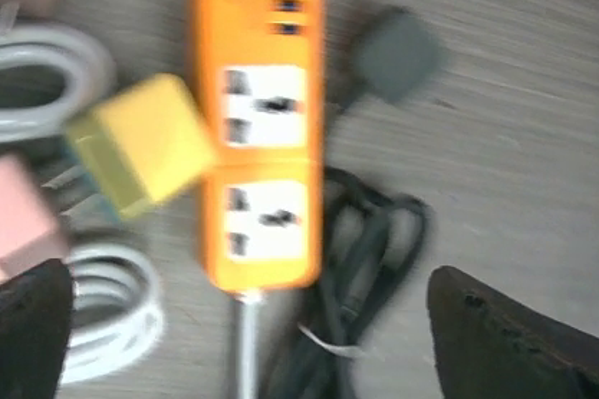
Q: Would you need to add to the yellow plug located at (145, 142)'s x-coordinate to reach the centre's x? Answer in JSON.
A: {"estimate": "yes"}
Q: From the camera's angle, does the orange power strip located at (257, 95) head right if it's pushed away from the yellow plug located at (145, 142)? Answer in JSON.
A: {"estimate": "yes"}
